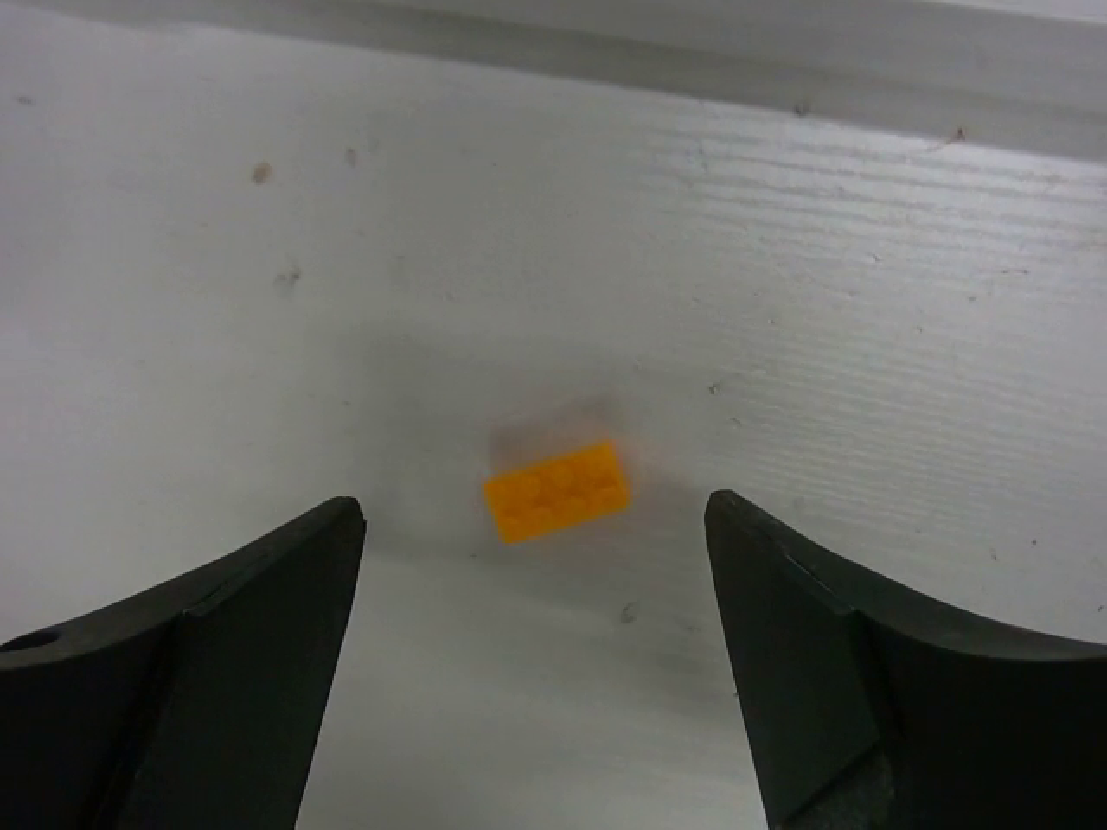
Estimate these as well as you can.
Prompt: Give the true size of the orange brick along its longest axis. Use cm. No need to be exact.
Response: At its longest, the orange brick measures roughly 3 centimetres.

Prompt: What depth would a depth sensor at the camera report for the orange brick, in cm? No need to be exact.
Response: The orange brick is at a depth of 16 centimetres.

